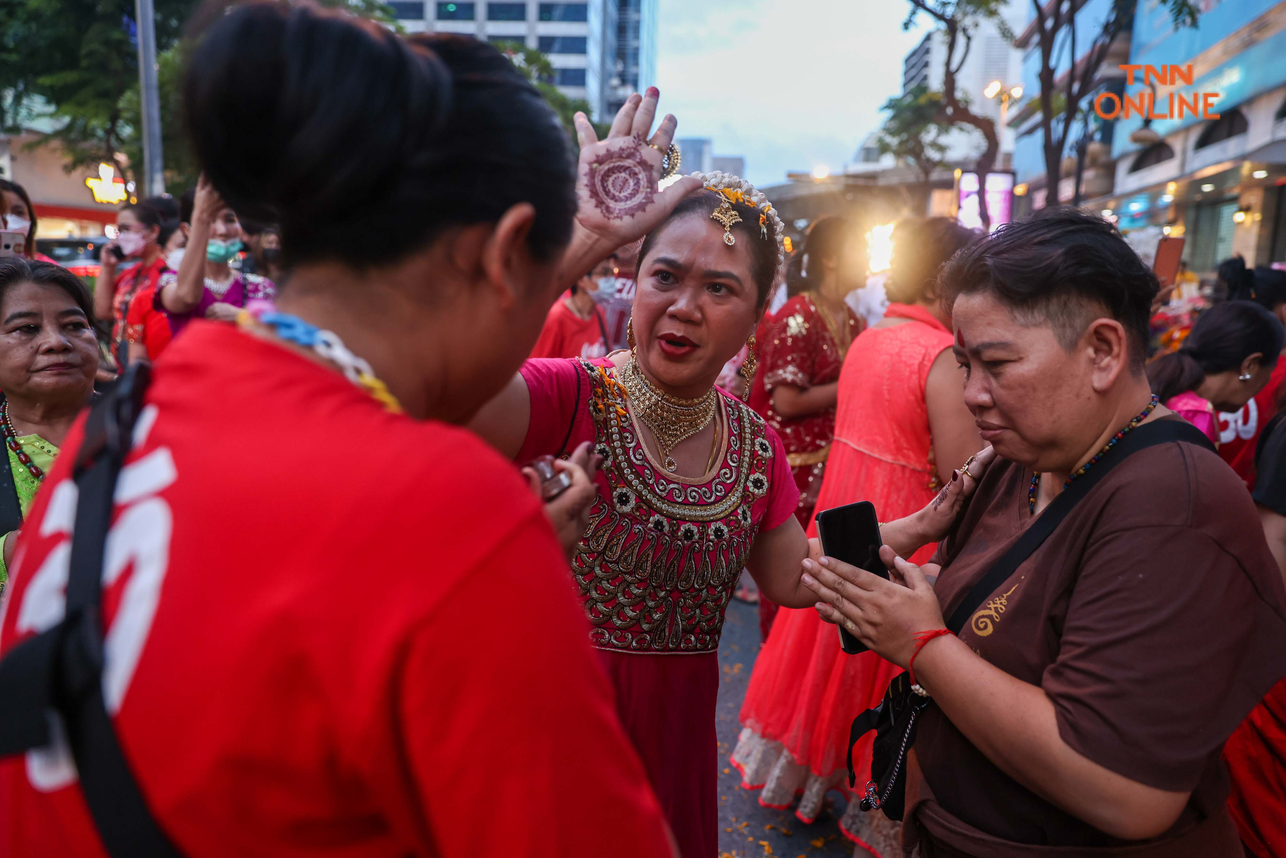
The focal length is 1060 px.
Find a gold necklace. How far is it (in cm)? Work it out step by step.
Location: (666, 412)
Edge pixels: (620, 374), (694, 434)
Apparent size = sqrt((694 - 620)**2 + (434 - 374)**2) = 95 px
Actual size ~ 10.4 cm
Depth = focal length * actual size / apparent size = 1060 * 10.4 / 95 = 116.0 cm
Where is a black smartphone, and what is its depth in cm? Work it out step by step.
Location: (851, 548)
Edge pixels: (850, 503), (856, 652)
Apparent size = sqrt((856 - 850)**2 + (652 - 503)**2) = 149 px
Actual size ~ 15.5 cm
Depth = focal length * actual size / apparent size = 1060 * 15.5 / 149 = 110.3 cm
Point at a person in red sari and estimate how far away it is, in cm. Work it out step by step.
Location: (808, 364)
Edge pixels: (765, 638), (827, 217)
Apparent size = sqrt((827 - 765)**2 + (638 - 217)**2) = 426 px
Actual size ~ 92.1 cm
Depth = focal length * actual size / apparent size = 1060 * 92.1 / 426 = 229.2 cm
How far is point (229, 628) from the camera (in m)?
0.534
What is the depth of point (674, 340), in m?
1.160
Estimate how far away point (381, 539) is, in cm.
52.9
